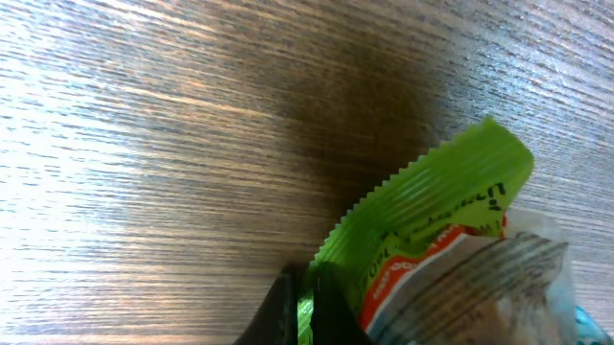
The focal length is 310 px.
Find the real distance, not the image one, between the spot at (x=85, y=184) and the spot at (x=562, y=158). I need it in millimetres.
137 millimeters
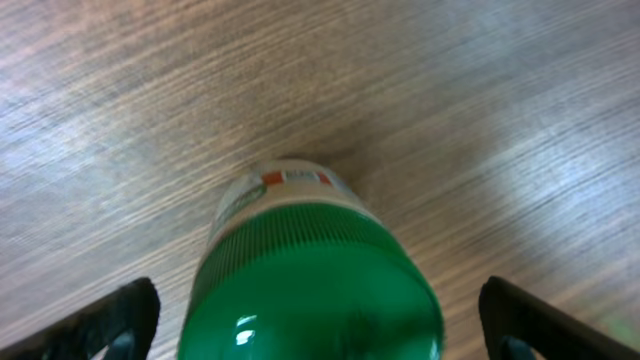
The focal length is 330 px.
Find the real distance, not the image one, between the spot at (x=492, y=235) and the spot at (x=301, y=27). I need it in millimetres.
147 millimeters
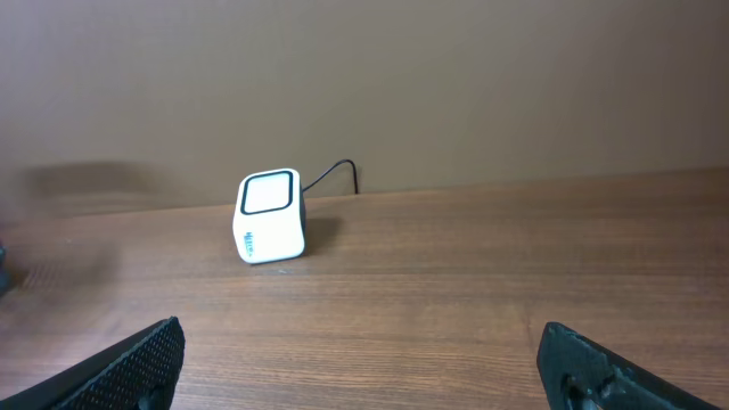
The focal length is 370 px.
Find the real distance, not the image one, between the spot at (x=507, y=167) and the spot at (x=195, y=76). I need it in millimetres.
523 millimeters
